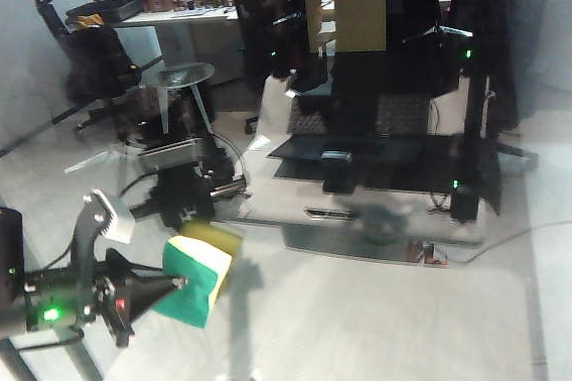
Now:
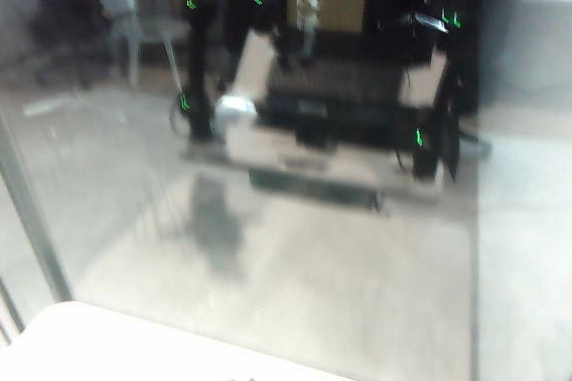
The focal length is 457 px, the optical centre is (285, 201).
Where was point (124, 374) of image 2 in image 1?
out of view
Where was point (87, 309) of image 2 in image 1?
out of view
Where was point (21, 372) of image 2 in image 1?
out of view
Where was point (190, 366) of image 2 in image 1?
out of view
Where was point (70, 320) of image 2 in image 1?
out of view
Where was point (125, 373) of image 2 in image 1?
out of view
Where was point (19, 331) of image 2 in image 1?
out of view
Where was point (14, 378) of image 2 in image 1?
out of view
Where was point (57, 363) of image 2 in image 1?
out of view
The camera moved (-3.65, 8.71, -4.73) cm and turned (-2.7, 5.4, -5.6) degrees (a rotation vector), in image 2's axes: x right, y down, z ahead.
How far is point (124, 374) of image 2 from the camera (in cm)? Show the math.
Match in image 1: out of view, so can't triangulate
Depth ~ 72.0 cm
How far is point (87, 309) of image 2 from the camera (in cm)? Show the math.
Match in image 1: out of view, so can't triangulate
Depth ~ 82.4 cm
